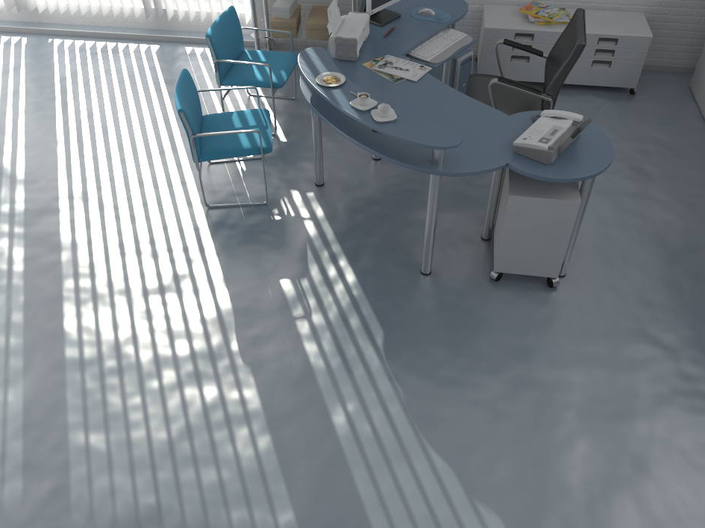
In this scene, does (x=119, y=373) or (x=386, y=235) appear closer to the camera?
(x=119, y=373)

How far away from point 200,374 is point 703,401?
243 cm

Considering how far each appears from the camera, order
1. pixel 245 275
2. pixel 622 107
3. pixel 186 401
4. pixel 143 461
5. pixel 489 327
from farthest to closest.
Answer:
pixel 622 107
pixel 245 275
pixel 489 327
pixel 186 401
pixel 143 461

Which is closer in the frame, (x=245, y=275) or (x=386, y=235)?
(x=245, y=275)

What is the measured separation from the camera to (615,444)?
2970 mm

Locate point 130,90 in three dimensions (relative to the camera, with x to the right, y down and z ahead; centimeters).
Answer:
(-177, -138, 529)

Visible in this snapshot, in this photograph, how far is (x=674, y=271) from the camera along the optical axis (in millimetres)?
3775

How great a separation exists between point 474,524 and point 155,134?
3.51 meters

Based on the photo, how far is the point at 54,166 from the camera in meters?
4.54

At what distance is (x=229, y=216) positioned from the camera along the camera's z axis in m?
4.15

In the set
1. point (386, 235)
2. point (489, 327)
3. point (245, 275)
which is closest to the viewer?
point (489, 327)

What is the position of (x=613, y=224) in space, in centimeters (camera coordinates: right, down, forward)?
(161, -25, 408)

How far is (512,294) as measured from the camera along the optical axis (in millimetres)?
3652

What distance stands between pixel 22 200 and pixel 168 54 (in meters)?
2.10

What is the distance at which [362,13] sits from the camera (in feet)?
13.7

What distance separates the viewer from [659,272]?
377cm

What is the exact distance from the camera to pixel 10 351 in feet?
11.1

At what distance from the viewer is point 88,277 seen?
12.3 feet

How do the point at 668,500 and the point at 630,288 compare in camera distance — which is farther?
the point at 630,288

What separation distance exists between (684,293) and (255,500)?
8.36ft

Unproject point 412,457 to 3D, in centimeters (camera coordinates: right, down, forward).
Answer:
(27, 86, 293)

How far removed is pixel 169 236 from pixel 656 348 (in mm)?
2803

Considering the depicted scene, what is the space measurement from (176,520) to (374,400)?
1.02 meters
